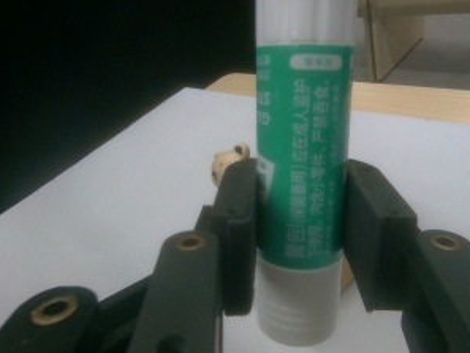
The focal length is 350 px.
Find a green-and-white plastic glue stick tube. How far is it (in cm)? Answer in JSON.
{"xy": [304, 0], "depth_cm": 6.4}
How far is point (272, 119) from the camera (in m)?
0.07
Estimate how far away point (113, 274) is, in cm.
28.8
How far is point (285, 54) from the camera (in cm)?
6.7
